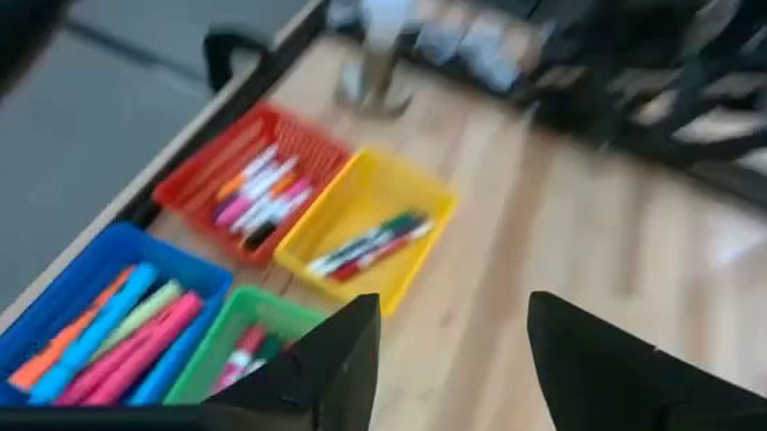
The horizontal and vertical correction to target the blue marker at (57, 378) is 27.7 cm to the left and 15.8 cm down.
With the gripper as reference, the green bin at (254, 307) sits to the left.
The forward distance from the fingertips along the gripper's pointing direction to the green bin is 23.6 cm.
The blue marker at (57, 378) lies ahead of the gripper tips, along the gripper axis, by 18.2 cm.
